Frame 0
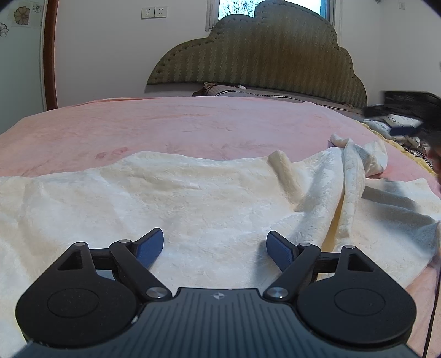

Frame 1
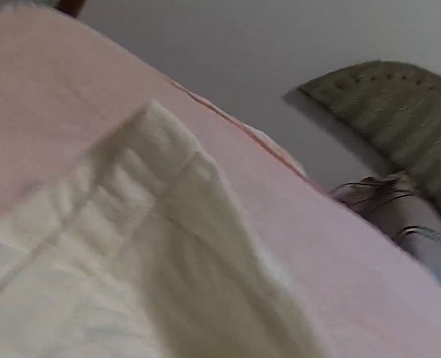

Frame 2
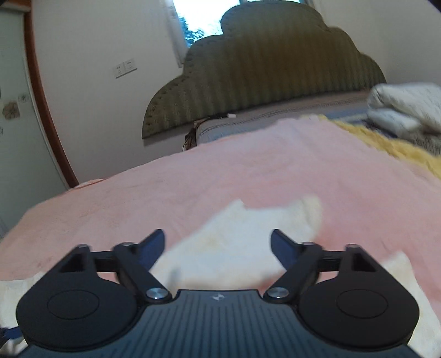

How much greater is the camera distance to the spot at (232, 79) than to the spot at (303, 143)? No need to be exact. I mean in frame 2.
About 0.78 meters.
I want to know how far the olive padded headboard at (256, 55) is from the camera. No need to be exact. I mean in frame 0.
About 1.26 meters.
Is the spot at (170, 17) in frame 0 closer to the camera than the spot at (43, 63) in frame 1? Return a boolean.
False
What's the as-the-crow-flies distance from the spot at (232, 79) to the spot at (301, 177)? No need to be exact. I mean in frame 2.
About 1.13 meters.
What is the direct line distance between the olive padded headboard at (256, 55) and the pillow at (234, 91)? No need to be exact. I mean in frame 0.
About 0.44 meters.
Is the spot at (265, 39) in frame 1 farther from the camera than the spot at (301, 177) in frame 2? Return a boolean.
True
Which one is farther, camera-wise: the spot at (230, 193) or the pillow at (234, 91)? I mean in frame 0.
The pillow at (234, 91).
